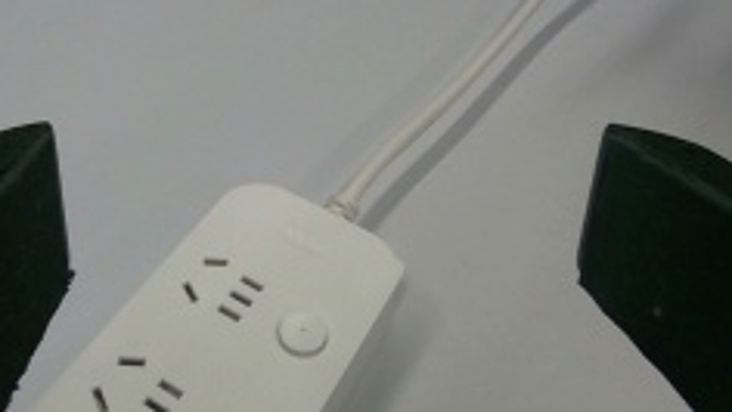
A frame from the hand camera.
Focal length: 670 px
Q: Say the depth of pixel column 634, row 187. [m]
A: 0.098 m
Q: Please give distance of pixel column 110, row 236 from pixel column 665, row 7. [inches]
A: 13.2 in
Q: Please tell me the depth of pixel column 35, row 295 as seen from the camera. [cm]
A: 8.6 cm
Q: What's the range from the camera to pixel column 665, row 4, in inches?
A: 16.1 in
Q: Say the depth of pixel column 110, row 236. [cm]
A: 25.0 cm
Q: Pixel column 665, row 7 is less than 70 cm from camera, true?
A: yes
